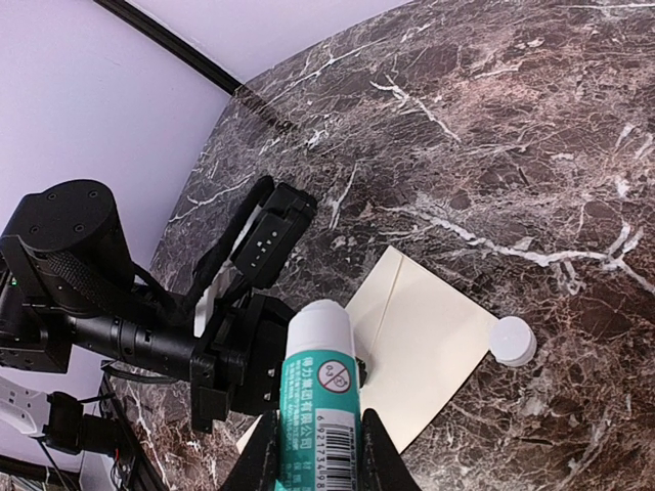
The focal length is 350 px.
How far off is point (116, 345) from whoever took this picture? I'd estimate 190 millimeters.
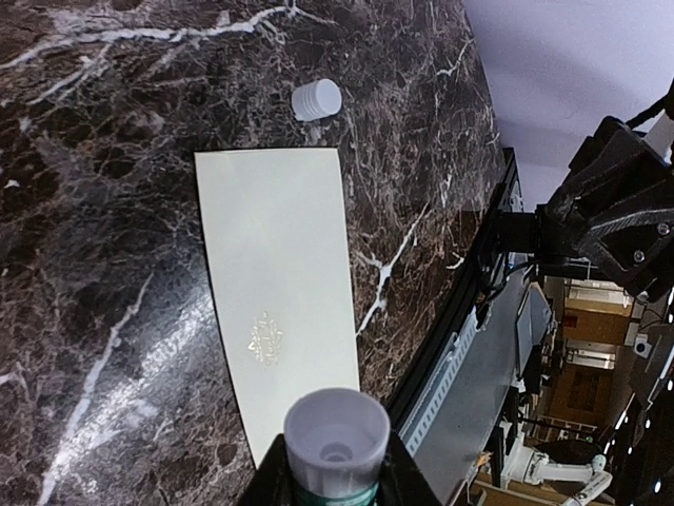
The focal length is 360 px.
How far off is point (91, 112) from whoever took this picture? I'd estimate 127 millimeters.
